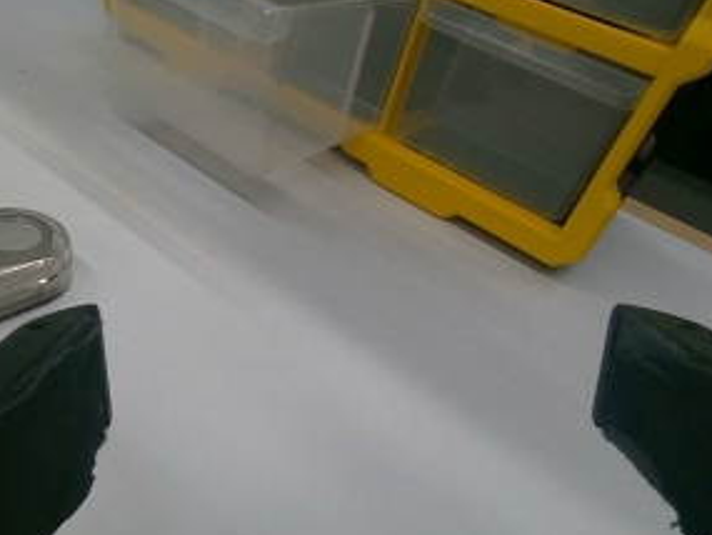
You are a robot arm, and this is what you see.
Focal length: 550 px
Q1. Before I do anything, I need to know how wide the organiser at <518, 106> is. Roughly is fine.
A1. 8 cm.

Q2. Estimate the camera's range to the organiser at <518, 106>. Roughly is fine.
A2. 28 cm.

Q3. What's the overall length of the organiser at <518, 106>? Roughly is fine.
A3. 11 cm.

